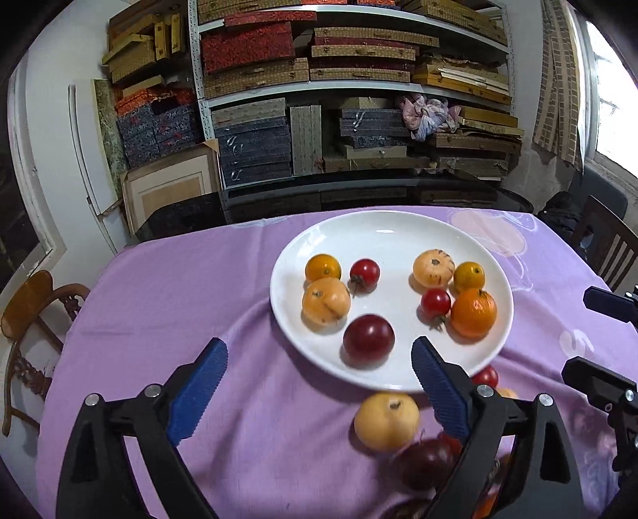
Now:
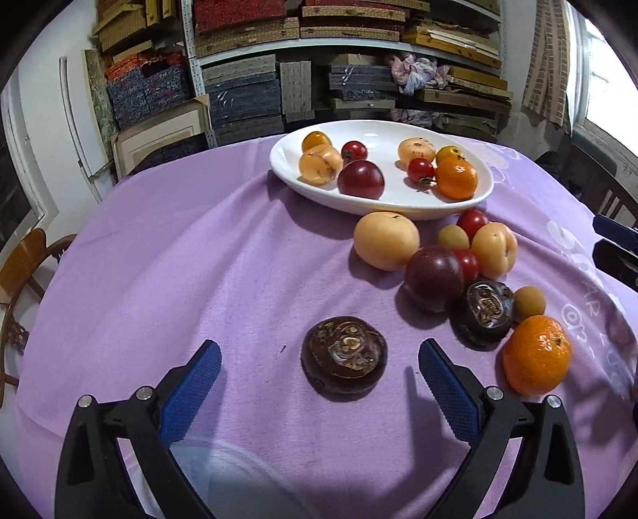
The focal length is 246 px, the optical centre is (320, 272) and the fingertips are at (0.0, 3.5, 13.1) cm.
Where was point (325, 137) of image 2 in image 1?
[332, 262]
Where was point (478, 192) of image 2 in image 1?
[495, 330]
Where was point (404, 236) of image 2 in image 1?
[403, 429]
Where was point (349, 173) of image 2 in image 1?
[355, 335]
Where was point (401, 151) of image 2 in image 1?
[417, 270]
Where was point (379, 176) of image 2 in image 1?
[388, 330]
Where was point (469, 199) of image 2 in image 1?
[484, 339]
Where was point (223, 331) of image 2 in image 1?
[230, 495]
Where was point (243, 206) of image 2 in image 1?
[244, 341]
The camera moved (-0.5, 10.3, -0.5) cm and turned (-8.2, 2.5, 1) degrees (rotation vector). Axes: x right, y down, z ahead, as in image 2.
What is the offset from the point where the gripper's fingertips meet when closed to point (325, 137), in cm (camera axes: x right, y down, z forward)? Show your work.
Same point in image 1: (332, 262)
Lens distortion: too large to triangulate
Depth by eye ≈ 25.3 cm
Right of the camera ≈ 0.5 cm
Down from the camera ≈ -15.6 cm
Offset = (right, down, depth) − fingertips = (0.5, -15.6, 25.3) − (0.0, 3.5, 13.1) = (0.5, -19.1, 12.2) cm
Is that point where the fingertips would close? no
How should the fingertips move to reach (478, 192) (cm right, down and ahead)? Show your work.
Same point in image 1: (495, 330)
Lens distortion: too large to triangulate
Depth by eye ≈ 20.1 cm
Right of the camera ≈ 15.9 cm
Down from the camera ≈ -8.0 cm
Offset = (right, down, depth) − fingertips = (15.9, -8.0, 20.1) − (0.0, 3.5, 13.1) = (15.9, -11.5, 7.0) cm
Is that point where the fingertips would close? no
